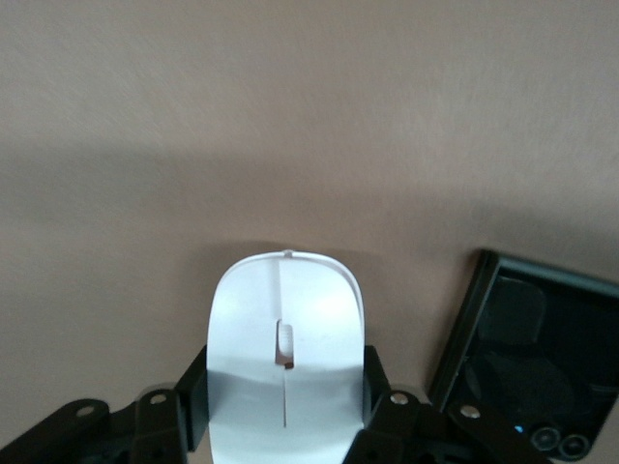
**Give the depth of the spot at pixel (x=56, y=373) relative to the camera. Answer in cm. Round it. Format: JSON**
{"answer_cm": 18}

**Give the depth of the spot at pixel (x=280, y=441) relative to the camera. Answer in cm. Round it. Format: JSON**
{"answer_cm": 13}

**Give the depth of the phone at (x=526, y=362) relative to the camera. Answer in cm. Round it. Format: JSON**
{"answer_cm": 15}

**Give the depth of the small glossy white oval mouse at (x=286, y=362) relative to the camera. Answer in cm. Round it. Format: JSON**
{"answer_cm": 13}

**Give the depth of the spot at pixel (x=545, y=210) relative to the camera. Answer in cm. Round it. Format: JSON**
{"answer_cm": 16}

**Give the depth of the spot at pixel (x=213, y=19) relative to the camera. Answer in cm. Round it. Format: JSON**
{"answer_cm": 14}

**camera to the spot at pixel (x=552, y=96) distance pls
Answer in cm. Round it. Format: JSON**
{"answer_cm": 15}

